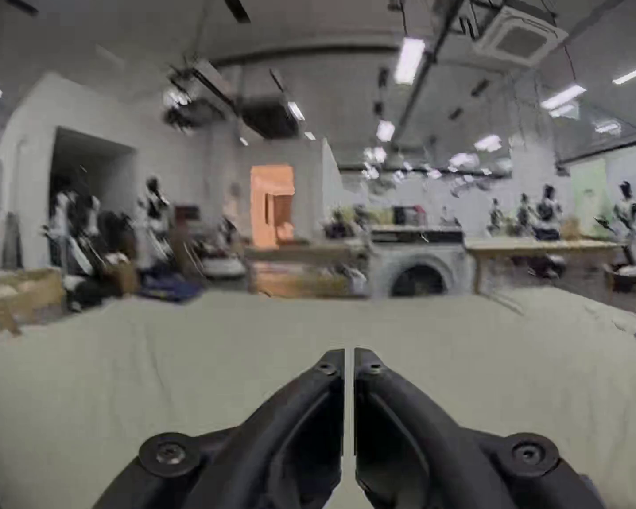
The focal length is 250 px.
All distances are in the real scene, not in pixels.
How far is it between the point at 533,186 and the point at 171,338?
7.410 m

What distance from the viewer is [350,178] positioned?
27.533ft

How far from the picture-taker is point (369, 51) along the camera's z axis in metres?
3.129

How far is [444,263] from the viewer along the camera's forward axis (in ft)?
4.485

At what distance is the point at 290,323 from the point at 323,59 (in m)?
6.959

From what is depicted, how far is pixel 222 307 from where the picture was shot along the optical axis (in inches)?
35.38

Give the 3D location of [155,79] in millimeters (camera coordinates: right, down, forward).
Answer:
(-4069, -4051, 4303)

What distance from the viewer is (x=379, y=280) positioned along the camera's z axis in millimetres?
1442

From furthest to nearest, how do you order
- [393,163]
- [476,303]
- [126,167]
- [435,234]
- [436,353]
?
1. [393,163]
2. [126,167]
3. [435,234]
4. [476,303]
5. [436,353]

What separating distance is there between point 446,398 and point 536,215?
4714mm

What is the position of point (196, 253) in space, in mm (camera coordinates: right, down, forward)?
(-2201, 6, 4280)

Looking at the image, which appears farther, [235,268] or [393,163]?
[393,163]

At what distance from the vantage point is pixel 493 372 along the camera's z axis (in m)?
0.406

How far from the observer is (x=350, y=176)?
838.7 cm

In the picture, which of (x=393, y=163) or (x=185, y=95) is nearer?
(x=185, y=95)

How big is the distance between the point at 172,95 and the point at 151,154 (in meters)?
1.693

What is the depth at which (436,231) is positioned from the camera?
1357 millimetres

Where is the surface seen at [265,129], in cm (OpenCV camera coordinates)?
(-134.1, -299.6, 556.5)

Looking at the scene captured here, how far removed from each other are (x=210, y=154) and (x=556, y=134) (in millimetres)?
11083

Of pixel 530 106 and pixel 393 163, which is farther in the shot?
pixel 393 163

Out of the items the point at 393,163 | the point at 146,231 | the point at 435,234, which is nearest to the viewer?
the point at 435,234

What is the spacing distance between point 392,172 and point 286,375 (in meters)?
8.515

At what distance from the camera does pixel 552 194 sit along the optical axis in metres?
2.943
